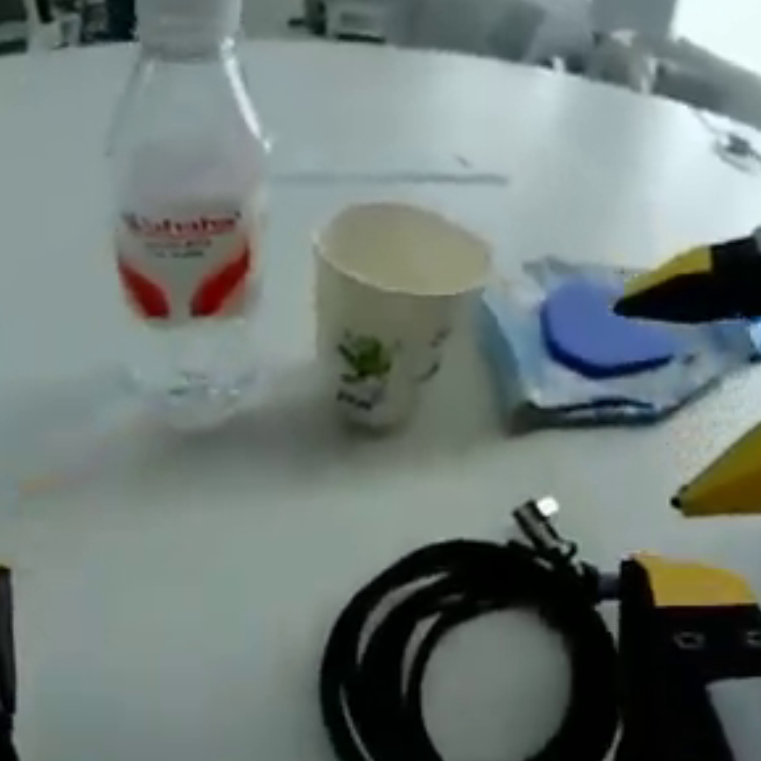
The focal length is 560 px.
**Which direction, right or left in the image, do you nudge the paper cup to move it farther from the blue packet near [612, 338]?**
left

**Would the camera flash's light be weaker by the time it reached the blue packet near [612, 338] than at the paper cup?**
yes

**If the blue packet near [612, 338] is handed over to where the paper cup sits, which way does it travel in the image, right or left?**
left

